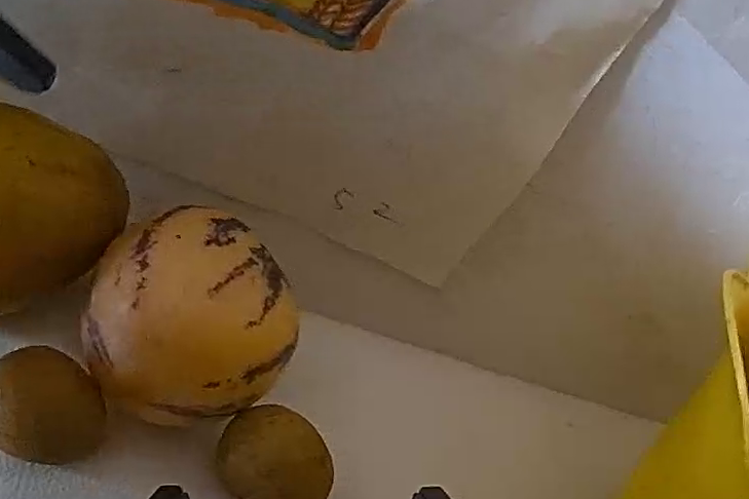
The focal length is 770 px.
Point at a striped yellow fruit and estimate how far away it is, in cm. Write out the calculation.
Position in the image: (193, 319)
Opposite edges: (87, 360), (286, 277)
Size in the image = sqrt((286 - 87)^2 + (360 - 277)^2) = 216 px
Physical size ≈ 5.0 cm
Distance = focal length * physical size / size in the image = 770 * 5.0 / 216 = 17.8 cm
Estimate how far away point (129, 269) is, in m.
0.168
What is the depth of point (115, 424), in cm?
18.6
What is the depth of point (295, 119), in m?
0.192
